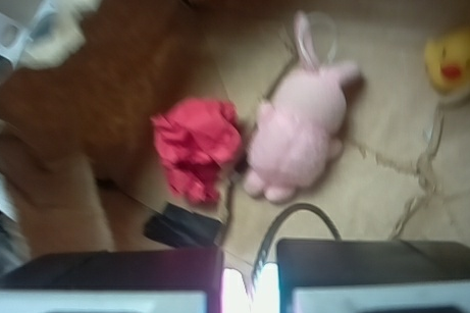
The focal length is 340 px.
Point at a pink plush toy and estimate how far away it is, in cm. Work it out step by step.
Pixel: (293, 144)
Opposite edges: (264, 101), (342, 121)
Size in the image = sqrt((342 - 264)^2 + (121 - 101)^2) = 81 px
Real size: about 4.3 cm
Depth = focal length * real size / size in the image = 340 * 4.3 / 81 = 18.0 cm
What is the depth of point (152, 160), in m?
0.250
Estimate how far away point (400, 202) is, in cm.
18.2
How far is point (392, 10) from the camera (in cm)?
19.3
